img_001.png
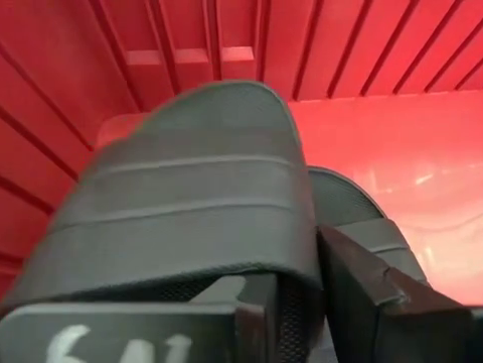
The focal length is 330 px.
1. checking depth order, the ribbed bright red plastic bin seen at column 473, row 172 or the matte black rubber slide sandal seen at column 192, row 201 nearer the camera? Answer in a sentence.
Checking the ribbed bright red plastic bin seen at column 473, row 172 against the matte black rubber slide sandal seen at column 192, row 201, the one with less depth is the matte black rubber slide sandal.
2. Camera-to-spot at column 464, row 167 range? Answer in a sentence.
The depth of the spot at column 464, row 167 is 11 inches.
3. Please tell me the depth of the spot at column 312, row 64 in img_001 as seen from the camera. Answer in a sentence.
The spot at column 312, row 64 in img_001 has a depth from the camera of 9 inches.
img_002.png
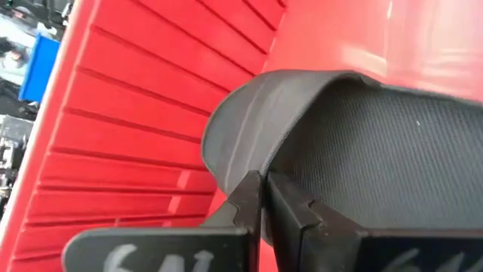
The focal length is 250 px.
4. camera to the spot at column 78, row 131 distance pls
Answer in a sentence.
The photo places the spot at column 78, row 131 at a depth of 8 inches.
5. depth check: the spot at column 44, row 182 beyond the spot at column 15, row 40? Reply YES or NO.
NO
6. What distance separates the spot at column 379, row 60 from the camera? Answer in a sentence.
The estimated depth of the spot at column 379, row 60 from the camera is 9 inches.
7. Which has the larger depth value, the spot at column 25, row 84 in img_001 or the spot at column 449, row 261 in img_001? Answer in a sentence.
From the camera's viewpoint, the farther of the spot at column 25, row 84 in img_001 and the spot at column 449, row 261 in img_001 is the spot at column 449, row 261 in img_001.
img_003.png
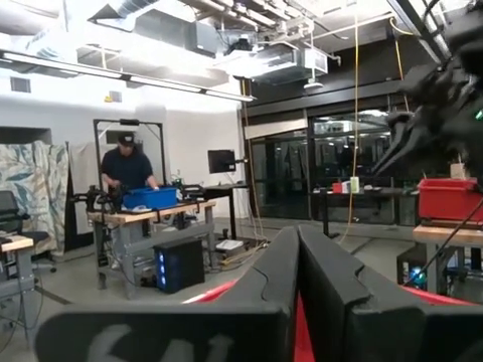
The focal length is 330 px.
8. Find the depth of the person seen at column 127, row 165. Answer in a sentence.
The camera sees the person seen at column 127, row 165 at a depth of 160 inches.
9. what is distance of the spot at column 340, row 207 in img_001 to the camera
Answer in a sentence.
The distance between the lens and the spot at column 340, row 207 in img_001 is 8 inches.
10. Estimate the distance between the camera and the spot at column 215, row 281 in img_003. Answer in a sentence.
Judging by eye, the spot at column 215, row 281 in img_003 is 152 inches from the camera.
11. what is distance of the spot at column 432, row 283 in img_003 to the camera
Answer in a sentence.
Relative to the camera, the spot at column 432, row 283 in img_003 sits at a depth of 75 inches.
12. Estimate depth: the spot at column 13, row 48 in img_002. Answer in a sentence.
The distance between the lens and the spot at column 13, row 48 in img_002 is 95 inches.
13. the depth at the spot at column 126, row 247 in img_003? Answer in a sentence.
The depth of the spot at column 126, row 247 in img_003 is 141 inches.
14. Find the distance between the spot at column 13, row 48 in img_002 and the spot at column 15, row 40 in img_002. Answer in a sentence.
Measured in 3D, the distance from the spot at column 13, row 48 in img_002 to the spot at column 15, row 40 in img_002 is 3 inches.
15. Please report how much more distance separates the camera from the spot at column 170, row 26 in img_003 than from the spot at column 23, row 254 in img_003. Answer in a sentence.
The depth offset of the spot at column 170, row 26 in img_003 relative to the spot at column 23, row 254 in img_003 is 49 inches.
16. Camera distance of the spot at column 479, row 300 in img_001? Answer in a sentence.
The spot at column 479, row 300 in img_001 lies at roughly 9 inches from the camera.
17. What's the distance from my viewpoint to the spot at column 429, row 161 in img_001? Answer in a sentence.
The spot at column 429, row 161 in img_001 lies at roughly 11 inches from the camera.
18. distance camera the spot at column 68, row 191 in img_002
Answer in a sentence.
The spot at column 68, row 191 in img_002 has a depth from the camera of 8 inches.
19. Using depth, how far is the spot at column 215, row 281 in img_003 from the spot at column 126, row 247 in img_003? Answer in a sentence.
The real-world distance between the spot at column 215, row 281 in img_003 and the spot at column 126, row 247 in img_003 is approximately 42 inches.
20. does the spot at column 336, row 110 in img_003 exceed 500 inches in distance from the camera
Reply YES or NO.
NO
